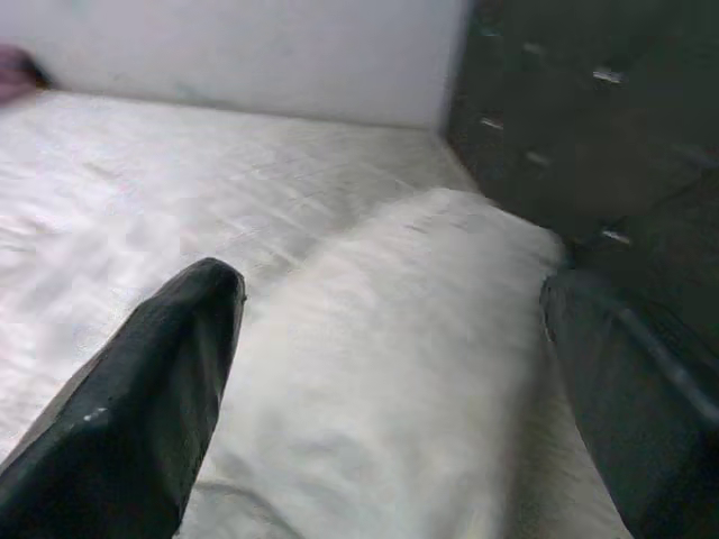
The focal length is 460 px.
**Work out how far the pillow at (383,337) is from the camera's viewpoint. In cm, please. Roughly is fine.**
roughly 45 centimetres

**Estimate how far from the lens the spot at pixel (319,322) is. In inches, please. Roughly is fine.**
roughly 19 inches

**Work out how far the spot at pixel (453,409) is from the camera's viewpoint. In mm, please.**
roughly 403 millimetres

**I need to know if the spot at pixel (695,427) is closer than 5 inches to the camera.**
yes

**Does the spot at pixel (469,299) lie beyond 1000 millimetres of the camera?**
no

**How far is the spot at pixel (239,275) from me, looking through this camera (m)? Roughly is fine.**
roughly 0.10 metres

